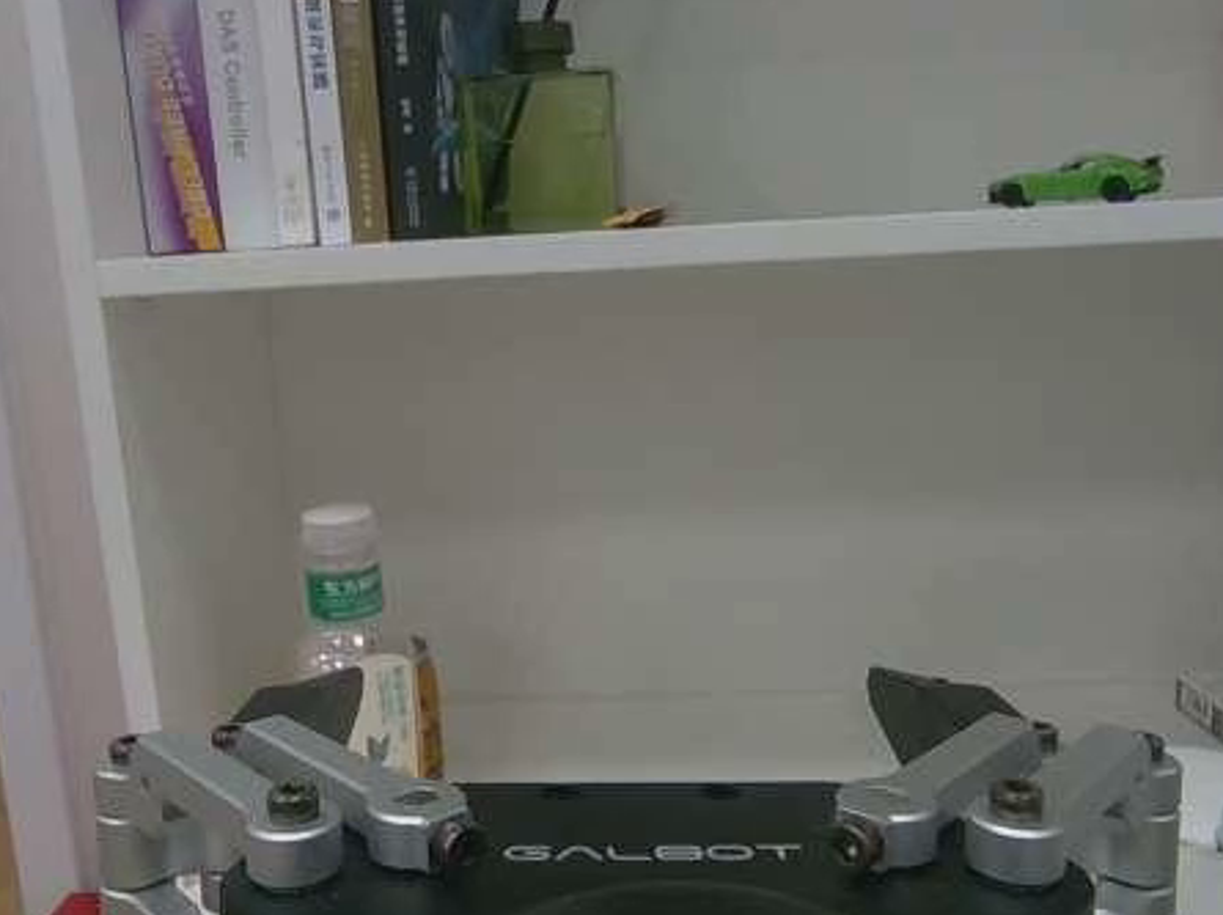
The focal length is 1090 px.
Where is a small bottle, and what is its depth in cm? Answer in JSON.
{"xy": [342, 534], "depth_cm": 57.6}
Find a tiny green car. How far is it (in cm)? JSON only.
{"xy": [1103, 177], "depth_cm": 53.6}
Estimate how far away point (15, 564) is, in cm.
82.6
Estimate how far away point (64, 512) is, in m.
0.82
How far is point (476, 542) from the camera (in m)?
0.80
